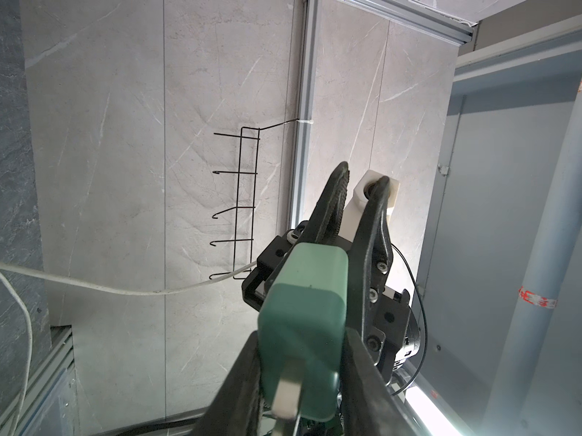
Of the teal plug adapter at column 306, row 313 and the point at column 82, row 138, the lower depth value goes to the teal plug adapter at column 306, row 313.
The camera sees the point at column 319, row 380 at a depth of three inches.
The depth of the point at column 262, row 203 is twenty-four inches.
The camera is separated from the point at column 360, row 145 by twenty-five inches.
In this photo, of the point at column 533, row 260 and the point at column 354, row 74, the more distant one is the point at column 533, row 260.
